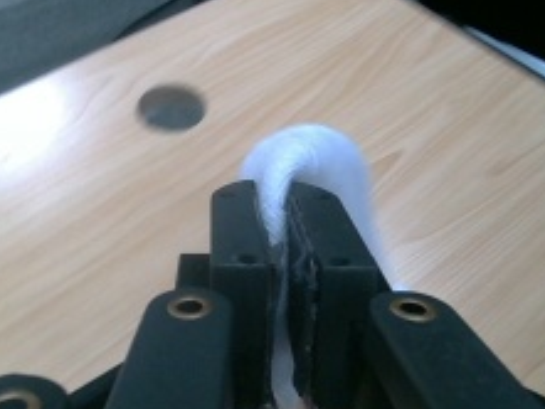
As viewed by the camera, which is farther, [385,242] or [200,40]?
[200,40]

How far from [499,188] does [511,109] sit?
8.4cm

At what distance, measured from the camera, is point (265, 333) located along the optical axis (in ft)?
0.28

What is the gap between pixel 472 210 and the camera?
35.8cm

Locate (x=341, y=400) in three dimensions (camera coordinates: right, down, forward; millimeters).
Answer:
(11, 33, 88)

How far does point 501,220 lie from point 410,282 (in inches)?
3.30

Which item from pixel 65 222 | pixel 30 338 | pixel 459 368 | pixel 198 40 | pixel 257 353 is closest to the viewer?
pixel 459 368

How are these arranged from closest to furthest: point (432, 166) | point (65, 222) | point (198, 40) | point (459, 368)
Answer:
point (459, 368)
point (65, 222)
point (432, 166)
point (198, 40)

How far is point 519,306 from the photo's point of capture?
0.32 metres

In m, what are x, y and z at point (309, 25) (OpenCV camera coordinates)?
(0.030, -0.148, 0.461)

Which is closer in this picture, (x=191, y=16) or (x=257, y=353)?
(x=257, y=353)

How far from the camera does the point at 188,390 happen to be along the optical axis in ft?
0.20

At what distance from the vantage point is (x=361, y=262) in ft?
0.28

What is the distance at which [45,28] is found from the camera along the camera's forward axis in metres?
1.36

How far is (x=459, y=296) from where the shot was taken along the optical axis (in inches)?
12.49

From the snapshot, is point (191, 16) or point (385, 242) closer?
point (385, 242)

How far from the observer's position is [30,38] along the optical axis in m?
1.33

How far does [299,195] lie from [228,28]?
0.37 meters

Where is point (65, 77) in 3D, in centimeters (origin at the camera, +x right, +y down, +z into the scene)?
(-15.3, -9.3, 39.0)

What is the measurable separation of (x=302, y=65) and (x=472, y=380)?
1.274ft

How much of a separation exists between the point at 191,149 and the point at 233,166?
3.2 centimetres

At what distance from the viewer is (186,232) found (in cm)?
32.2

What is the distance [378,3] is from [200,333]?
0.47 metres
